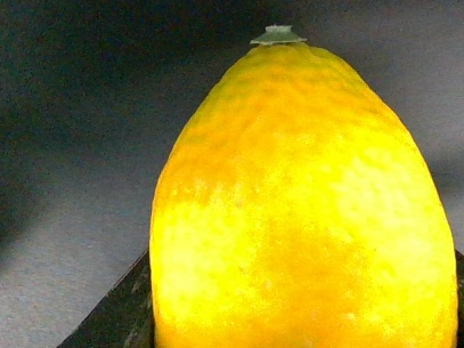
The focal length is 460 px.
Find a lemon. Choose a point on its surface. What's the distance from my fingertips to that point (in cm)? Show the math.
Where the fingertips would meet: pixel (291, 236), depth ≈ 10.0 cm
Lemon: pixel (301, 233), depth ≈ 6.3 cm
Forward = object depth − fingertip depth = 6.3 − 10.0 = -3.7 cm
Right of the fingertips ≈ -0.2 cm
Down from the fingertips ≈ -0.9 cm
Straight-line distance = √(forward² + right² + down²) = √((-3.7)² + (-0.2)² + (-0.9)²) = 3.8 cm
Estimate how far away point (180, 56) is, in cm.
13.8
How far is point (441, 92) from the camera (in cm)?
13.6
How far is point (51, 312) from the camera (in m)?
0.148
